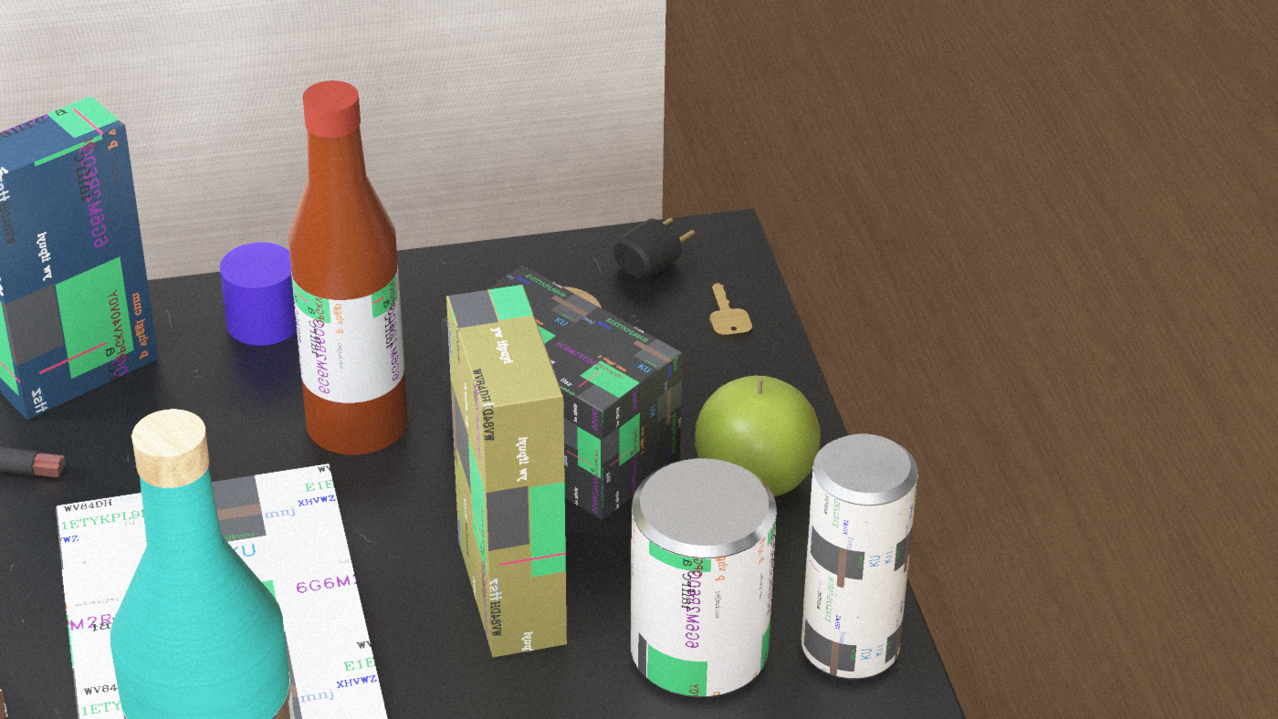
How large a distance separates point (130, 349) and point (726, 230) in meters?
0.392

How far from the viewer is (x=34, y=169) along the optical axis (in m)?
1.438

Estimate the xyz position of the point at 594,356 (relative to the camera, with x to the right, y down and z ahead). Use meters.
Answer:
(-0.025, -0.002, 1.451)

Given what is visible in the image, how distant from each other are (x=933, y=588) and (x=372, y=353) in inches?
49.09

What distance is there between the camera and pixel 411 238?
2056 mm

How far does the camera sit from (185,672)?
110.7 centimetres

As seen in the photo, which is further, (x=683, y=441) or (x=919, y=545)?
(x=919, y=545)

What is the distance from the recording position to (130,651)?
1.115m

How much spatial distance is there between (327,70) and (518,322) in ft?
2.204

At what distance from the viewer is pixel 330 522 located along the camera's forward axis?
143.6cm

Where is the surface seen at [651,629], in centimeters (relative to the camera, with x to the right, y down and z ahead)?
(0.6, 14.0, 134.0)

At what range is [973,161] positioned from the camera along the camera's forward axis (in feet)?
10.449

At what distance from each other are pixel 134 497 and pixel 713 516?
35.1cm

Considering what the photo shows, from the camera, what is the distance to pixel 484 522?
1.331 meters

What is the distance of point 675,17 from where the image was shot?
3.435 m

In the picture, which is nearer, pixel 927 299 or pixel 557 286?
pixel 557 286

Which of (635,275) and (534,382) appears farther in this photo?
(635,275)
